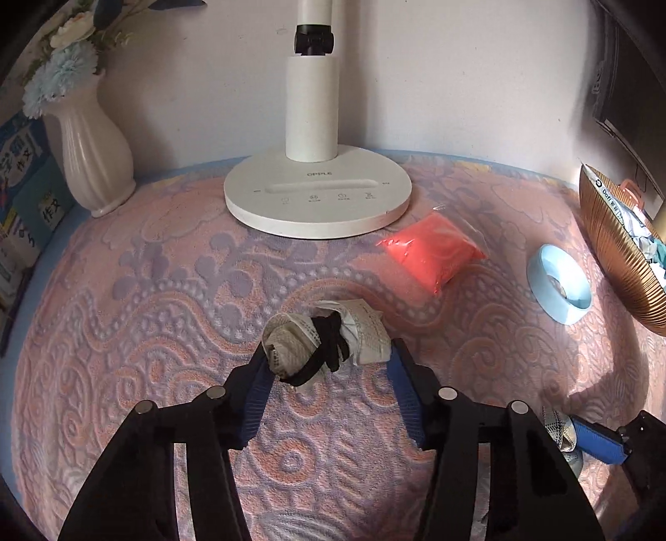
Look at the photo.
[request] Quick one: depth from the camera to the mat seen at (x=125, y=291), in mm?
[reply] 132
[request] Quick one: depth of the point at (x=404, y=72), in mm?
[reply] 208
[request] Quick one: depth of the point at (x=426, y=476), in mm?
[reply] 83
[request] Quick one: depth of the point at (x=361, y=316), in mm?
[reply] 111
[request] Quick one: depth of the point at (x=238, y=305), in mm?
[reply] 133
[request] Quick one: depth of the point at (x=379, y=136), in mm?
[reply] 275
